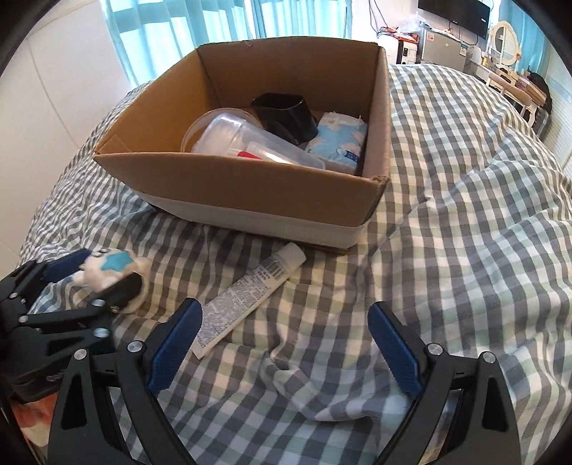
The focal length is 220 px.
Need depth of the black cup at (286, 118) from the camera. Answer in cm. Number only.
18.3
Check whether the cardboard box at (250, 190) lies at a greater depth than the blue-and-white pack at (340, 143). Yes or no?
no
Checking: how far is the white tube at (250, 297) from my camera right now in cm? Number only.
15.9
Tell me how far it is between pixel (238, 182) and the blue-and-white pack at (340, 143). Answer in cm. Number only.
13.0
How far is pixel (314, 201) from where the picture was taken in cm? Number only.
10.8
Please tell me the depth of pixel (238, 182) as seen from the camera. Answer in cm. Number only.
11.0
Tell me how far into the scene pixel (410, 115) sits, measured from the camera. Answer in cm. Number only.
20.6
